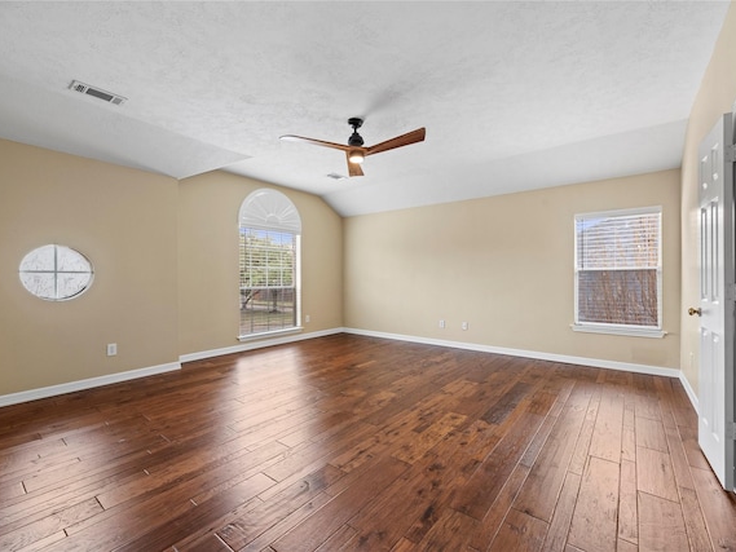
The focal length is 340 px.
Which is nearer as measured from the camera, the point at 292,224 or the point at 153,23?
the point at 153,23

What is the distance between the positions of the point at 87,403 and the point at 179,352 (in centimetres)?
137

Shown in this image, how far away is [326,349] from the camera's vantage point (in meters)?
5.64

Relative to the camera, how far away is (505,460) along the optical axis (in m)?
2.22

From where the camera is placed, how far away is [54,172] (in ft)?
12.0

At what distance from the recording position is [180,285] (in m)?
4.88

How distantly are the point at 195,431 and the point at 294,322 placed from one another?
12.2ft

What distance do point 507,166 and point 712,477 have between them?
12.3 ft

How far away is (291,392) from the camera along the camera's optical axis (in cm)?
361

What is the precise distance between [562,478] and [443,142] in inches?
133

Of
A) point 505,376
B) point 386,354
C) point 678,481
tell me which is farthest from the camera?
point 386,354

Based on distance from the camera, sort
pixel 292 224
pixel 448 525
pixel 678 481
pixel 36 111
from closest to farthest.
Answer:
pixel 448 525 < pixel 678 481 < pixel 36 111 < pixel 292 224

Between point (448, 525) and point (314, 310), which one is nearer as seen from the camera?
point (448, 525)

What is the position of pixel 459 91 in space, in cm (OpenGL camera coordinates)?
(77, 154, -279)

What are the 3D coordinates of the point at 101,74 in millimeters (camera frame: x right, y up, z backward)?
(-1986, 1507, -2598)

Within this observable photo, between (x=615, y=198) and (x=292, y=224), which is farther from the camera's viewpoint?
(x=292, y=224)

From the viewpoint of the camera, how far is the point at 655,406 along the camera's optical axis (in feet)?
10.0

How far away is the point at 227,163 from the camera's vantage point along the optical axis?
14.4 feet

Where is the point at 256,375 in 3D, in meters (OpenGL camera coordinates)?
(-1.37, -1.23, -4.23)

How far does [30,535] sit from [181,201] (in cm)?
406

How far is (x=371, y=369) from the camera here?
4.48 m

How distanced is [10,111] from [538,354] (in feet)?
21.0

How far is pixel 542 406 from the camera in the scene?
3.14m
